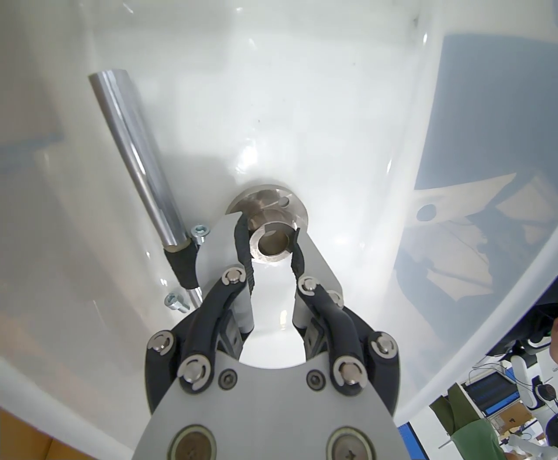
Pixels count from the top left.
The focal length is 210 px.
6 cm — is the flanged metal bushing at column 271, row 226 closer than that to the camera? Return a boolean. Answer: false
20 cm — is the point at column 234, row 279 closer than that to the camera? Return a boolean. Answer: true
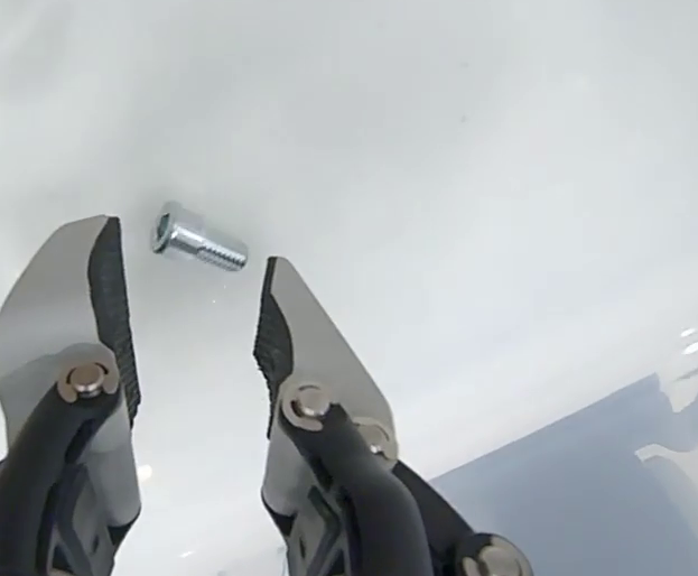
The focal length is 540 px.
30 cm — is the small bolt at column 197, row 245 closer than that to the camera? Return a boolean. Answer: true
6 cm — is the point at column 365, row 507 closer than that to the camera? Return a boolean. Answer: false
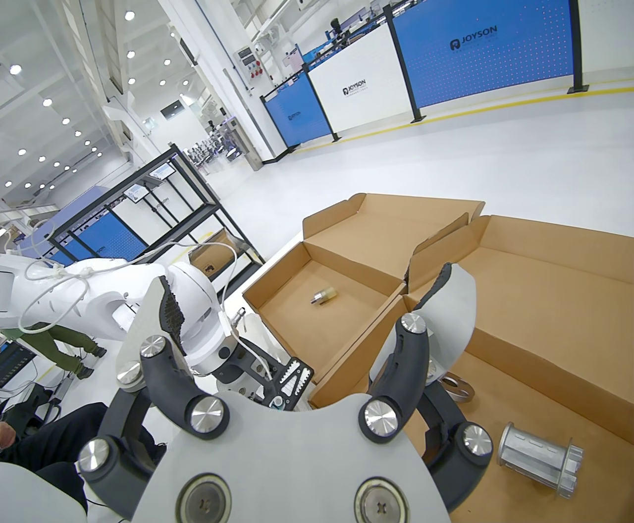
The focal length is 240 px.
300 cm — is the point at column 531, row 146 closer than that to the camera? Return a boolean. Answer: true
300 cm — is the point at column 112, row 66 closer than that to the camera? Return a boolean. Answer: false
